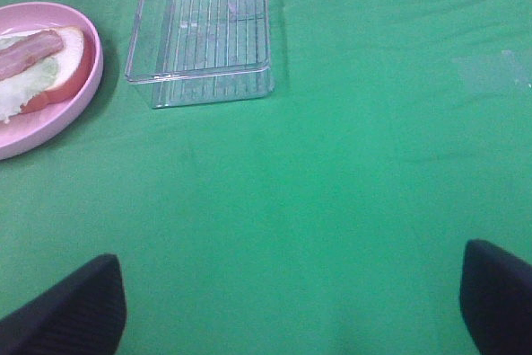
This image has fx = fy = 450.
To line up with the plate seen at column 27, row 130, the gripper must shift left.
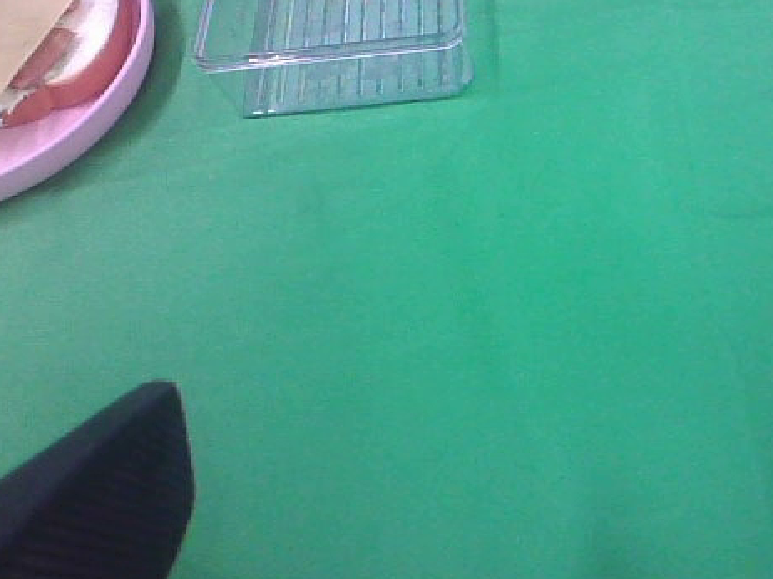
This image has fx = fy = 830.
To line up with the plate seen at column 12, row 159, the gripper must shift left.
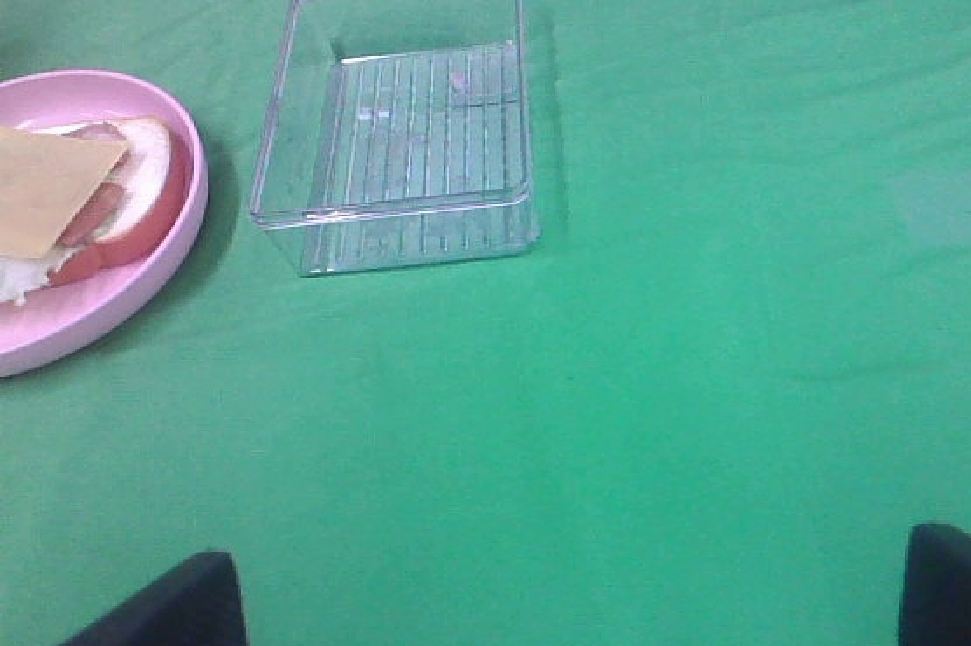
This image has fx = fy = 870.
To line up with the cheese seen at column 48, row 171, the gripper must shift left.
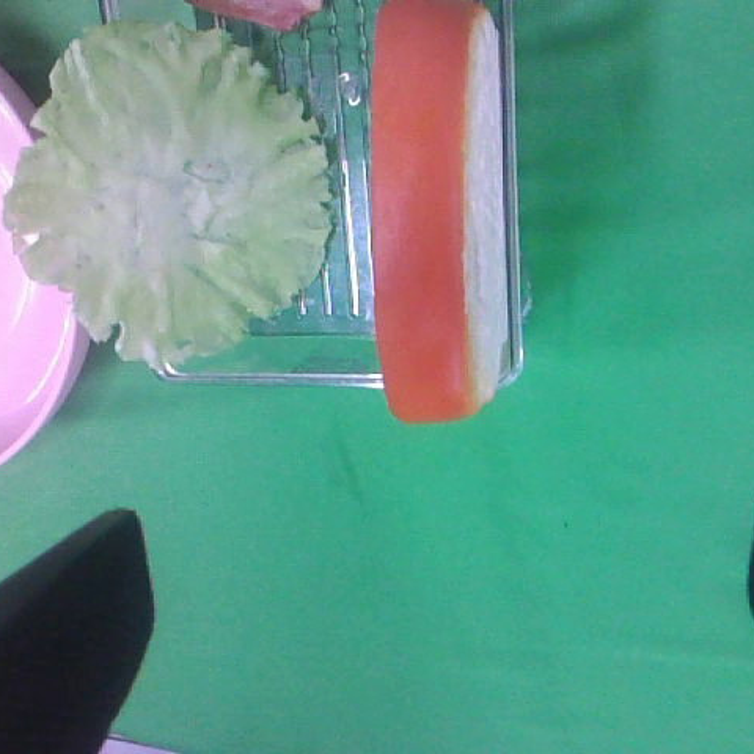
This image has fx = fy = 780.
To line up with the plate seen at column 11, row 344, the gripper must shift left.
